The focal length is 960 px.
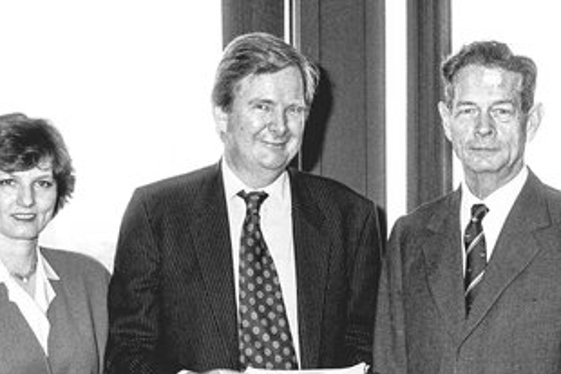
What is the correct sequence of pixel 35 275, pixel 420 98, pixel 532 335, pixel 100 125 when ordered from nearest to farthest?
pixel 532 335
pixel 35 275
pixel 420 98
pixel 100 125

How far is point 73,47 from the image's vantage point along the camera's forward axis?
3.58 m

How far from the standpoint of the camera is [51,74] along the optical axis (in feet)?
11.7

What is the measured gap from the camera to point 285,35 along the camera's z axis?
3.07 m

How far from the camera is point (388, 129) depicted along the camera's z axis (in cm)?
333

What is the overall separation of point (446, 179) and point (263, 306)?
3.21 ft

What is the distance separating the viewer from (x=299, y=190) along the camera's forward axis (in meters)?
2.26

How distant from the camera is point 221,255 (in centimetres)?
215

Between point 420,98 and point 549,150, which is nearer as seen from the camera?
point 420,98

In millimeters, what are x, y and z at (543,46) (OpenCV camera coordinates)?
(1010, -536, 3730)

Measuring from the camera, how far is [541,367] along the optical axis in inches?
74.1

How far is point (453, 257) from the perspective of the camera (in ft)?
6.66

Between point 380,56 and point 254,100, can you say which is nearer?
point 254,100

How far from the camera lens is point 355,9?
288 centimetres

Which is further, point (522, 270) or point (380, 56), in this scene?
point (380, 56)

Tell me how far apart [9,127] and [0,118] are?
2.2 inches

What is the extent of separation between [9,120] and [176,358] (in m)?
0.68

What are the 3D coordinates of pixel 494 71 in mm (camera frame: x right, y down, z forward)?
(445, -237, 2013)

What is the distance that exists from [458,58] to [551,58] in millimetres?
1790

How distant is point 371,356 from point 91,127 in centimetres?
171

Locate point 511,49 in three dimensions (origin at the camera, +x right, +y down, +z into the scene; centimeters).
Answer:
(49, -29, 207)

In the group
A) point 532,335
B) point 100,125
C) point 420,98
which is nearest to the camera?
point 532,335

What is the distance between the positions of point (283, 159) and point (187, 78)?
1.49 metres
